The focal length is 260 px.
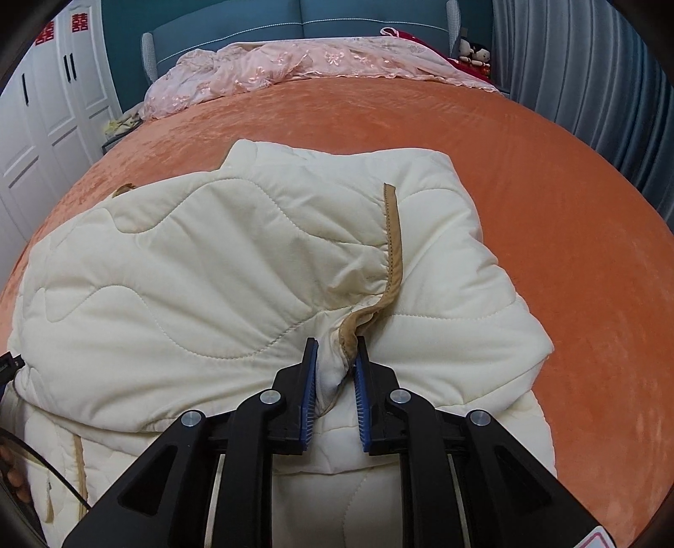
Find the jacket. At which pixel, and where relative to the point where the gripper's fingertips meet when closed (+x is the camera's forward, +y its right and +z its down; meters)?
[210,274], offset (-0.009, -0.066, -0.042)

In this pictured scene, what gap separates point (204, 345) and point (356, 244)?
3.46 inches

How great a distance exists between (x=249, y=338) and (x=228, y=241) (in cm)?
5.0

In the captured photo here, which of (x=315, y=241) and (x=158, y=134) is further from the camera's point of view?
(x=158, y=134)

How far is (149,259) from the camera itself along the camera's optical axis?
119 millimetres

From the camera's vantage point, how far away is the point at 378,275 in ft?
0.399

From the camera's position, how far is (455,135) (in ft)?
1.115

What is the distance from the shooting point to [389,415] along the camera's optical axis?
68 mm

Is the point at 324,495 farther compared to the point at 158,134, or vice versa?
the point at 158,134

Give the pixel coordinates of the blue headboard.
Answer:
(337, 16)

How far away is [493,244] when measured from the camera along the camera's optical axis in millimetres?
181

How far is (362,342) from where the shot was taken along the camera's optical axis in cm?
10.3

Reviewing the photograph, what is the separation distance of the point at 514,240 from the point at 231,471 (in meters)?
0.236

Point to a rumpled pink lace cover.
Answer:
(294, 63)

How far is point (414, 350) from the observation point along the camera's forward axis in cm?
9.9

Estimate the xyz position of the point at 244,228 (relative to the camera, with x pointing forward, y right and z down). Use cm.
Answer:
(12.6, -4.9, -2.9)

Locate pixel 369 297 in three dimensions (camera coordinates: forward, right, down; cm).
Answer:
(12.0, 1.4, 0.6)

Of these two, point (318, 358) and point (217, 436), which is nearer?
point (217, 436)

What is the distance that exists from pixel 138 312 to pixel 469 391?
0.164 meters

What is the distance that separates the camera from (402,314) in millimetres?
110
